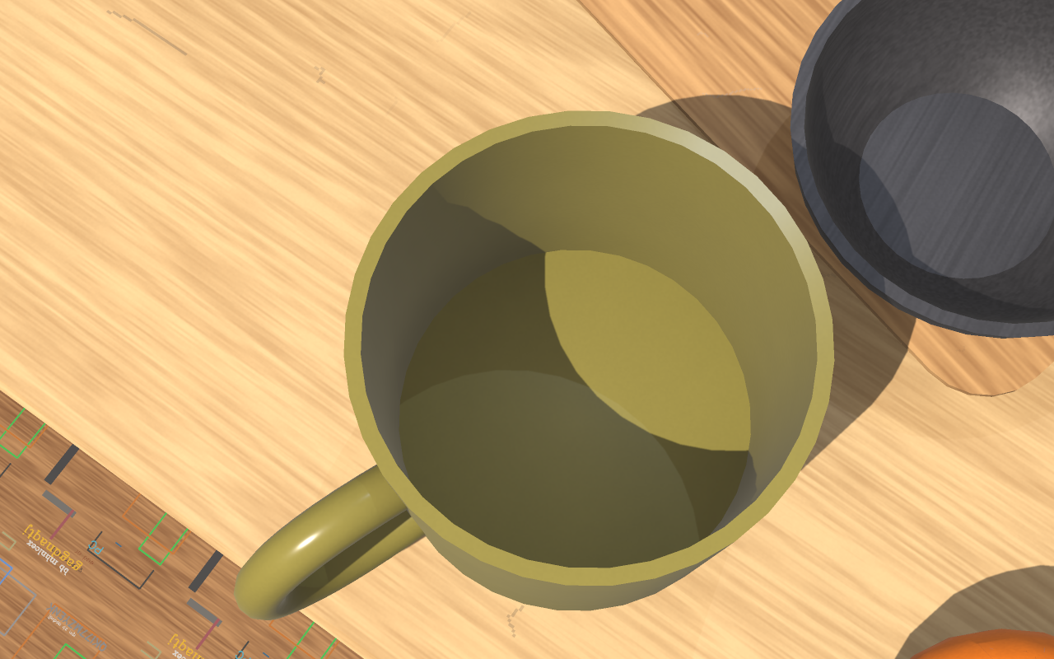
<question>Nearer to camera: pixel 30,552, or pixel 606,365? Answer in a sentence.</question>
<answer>Of pixel 30,552 and pixel 606,365, the one in front from the camera's view is pixel 606,365.</answer>
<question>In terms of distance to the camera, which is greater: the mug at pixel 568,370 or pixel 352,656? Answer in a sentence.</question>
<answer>Seen from the camera, of the mug at pixel 568,370 and pixel 352,656 the further one is pixel 352,656.</answer>
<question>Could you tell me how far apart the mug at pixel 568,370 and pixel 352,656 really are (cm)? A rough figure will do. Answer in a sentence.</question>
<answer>The Euclidean distance from the mug at pixel 568,370 to pixel 352,656 measures 93 cm.</answer>
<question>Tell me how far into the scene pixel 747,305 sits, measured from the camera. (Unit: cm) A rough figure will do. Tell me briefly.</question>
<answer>The camera is separated from pixel 747,305 by 29 cm.</answer>
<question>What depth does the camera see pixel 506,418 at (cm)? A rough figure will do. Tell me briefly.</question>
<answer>The depth at pixel 506,418 is 31 cm.</answer>
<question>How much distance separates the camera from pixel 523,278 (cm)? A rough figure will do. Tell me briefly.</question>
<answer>Measured from the camera, pixel 523,278 is 32 cm away.</answer>
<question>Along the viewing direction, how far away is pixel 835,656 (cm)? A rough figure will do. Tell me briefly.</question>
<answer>The depth of pixel 835,656 is 30 cm.</answer>
